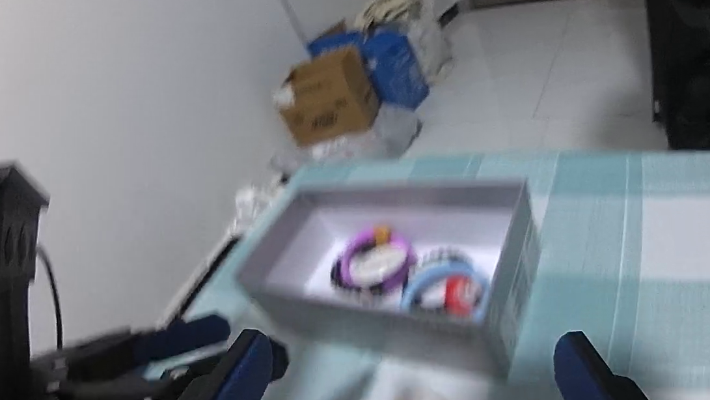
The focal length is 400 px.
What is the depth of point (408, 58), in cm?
137.1
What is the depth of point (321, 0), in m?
1.34
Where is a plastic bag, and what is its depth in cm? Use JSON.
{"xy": [395, 129], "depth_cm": 120.9}
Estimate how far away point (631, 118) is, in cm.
100.4
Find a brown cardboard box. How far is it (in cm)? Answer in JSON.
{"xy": [326, 100], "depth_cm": 112.0}
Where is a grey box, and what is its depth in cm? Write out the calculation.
Location: (485, 220)
Edges: (372, 349), (403, 183)
Span in pixels = √((403 − 372)² + (349 − 183)²) = 169 px
Physical span ≈ 11.0 cm
Depth = focal length × physical span / span in pixels = 400 × 11.0 / 169 = 26.0 cm
